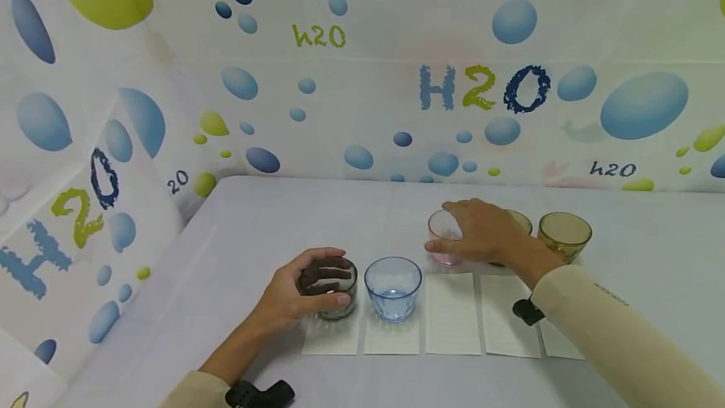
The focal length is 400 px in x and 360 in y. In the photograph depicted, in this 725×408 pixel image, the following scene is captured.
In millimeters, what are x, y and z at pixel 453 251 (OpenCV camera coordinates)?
(123, 72, 526)

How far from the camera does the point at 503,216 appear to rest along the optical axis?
51.1cm

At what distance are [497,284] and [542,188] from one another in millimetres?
288

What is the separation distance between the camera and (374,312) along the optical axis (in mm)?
548

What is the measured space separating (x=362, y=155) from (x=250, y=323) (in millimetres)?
399

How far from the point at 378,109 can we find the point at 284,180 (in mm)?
254

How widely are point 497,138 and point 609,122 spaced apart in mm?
181

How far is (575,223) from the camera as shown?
55.5 cm

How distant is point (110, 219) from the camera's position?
1.769 feet

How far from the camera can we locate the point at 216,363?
44.1 cm

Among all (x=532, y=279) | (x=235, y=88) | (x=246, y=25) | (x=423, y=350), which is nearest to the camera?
(x=532, y=279)

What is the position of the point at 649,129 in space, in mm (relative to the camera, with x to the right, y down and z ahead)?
(474, -137, 614)

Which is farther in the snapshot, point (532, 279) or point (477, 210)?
point (477, 210)

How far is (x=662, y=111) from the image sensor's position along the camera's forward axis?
591 millimetres

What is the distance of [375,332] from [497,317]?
0.167m

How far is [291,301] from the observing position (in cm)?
46.2

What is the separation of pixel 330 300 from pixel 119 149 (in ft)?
1.175

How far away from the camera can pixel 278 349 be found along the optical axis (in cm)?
51.6

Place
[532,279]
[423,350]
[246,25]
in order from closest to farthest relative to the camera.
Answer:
[532,279], [423,350], [246,25]

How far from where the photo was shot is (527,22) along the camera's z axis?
522 millimetres

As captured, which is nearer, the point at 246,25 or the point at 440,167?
the point at 246,25

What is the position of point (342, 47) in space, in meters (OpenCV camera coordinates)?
(-0.027, -0.255, 0.604)

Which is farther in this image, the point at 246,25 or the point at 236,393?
the point at 246,25
